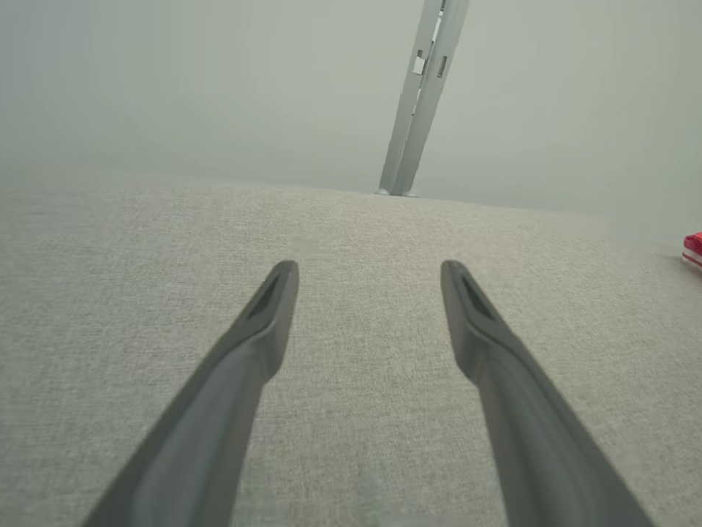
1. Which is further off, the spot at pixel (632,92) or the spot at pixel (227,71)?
spot at pixel (632,92)
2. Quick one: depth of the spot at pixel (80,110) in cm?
53.6
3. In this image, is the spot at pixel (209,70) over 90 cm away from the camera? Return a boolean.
False
